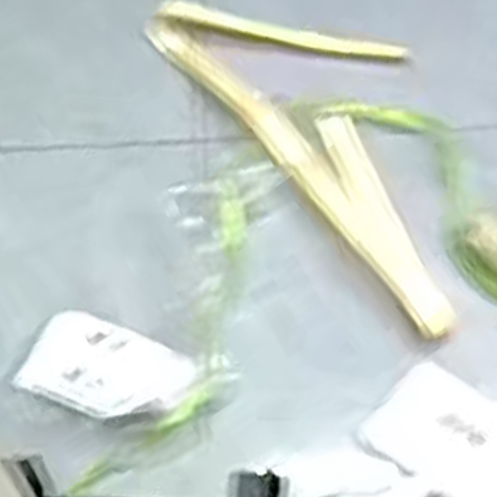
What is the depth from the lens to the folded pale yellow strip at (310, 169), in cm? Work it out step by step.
Edge pixels: (158, 6), (454, 324)
Actual size across the view ≈ 33.4 cm
Size in pixels = √((454 - 158)² + (324 - 6)²) = 434 px
Focal length ≈ 1160 px
Depth = focal length × actual size / size in pixels = 1160 × 33.4 / 434 = 89.3 cm
